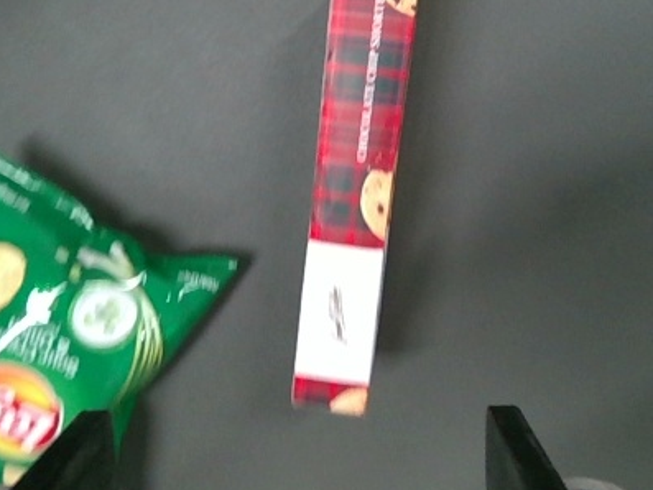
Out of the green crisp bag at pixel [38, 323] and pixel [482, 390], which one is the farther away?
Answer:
Pixel [482, 390]
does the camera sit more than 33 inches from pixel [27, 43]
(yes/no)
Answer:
No
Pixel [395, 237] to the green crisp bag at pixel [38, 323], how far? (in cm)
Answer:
21.4 centimetres
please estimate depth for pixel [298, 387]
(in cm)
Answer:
33.9 centimetres
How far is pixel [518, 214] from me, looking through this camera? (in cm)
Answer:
39.4 centimetres
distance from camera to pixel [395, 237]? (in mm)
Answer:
404 millimetres
